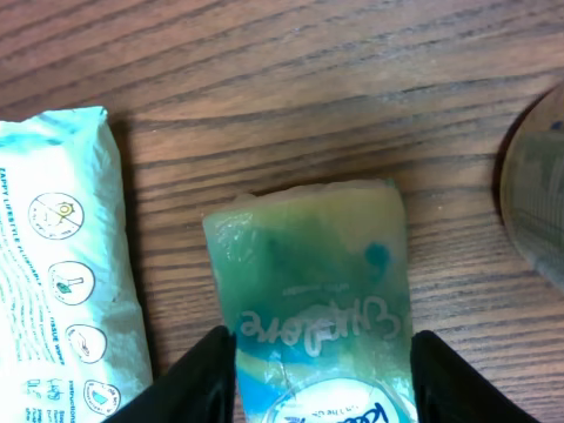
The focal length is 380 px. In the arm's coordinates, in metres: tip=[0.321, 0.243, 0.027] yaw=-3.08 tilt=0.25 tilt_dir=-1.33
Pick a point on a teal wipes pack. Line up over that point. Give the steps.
Teal wipes pack: at (42, 259)
Going straight down, the gripper lands at: (333, 340)
Offset right in the image ≈ -0.080 m
Offset up in the image ≈ 0.019 m
Image right, in the arm's axes = (cos(yaw), sin(yaw)) = (cos(-3.08), sin(-3.08)) = (-0.998, -0.062)
Image up, in the arm's axes = (-sin(yaw), cos(yaw)) = (0.062, -0.998)
Move = offset right × image right + offset up × image up = -0.080 × (-0.998, -0.062) + 0.019 × (0.062, -0.998) = (0.081, -0.014) m
Goal = tip + move = (0.321, 0.243) + (0.081, -0.014) = (0.402, 0.229) m
Length of the move = √(0.081² + (-0.014)²) = 0.082 m
Lined up before moving (within 0.02 m)? 0.082 ≥ 0.02, so no
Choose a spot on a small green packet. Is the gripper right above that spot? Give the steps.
Small green packet: at (308, 270)
Going straight down, the gripper lands at: (333, 340)
Offset right in the image ≈ -0.007 m
Offset up in the image ≈ 0.018 m
Image right, in the arm's axes = (cos(yaw), sin(yaw)) = (cos(-3.08), sin(-3.08)) = (-0.998, -0.062)
Image up, in the arm's axes = (-sin(yaw), cos(yaw)) = (0.062, -0.998)
Move = offset right × image right + offset up × image up = -0.007 × (-0.998, -0.062) + 0.018 × (0.062, -0.998) = (0.008, -0.018) m
Goal = tip + move = (0.321, 0.243) + (0.008, -0.018) = (0.329, 0.225) m
Length of the move = √(0.008² + (-0.018)²) = 0.01970 m
Lined up (within 0.02 m)? 0.01970 < 0.02, so yes
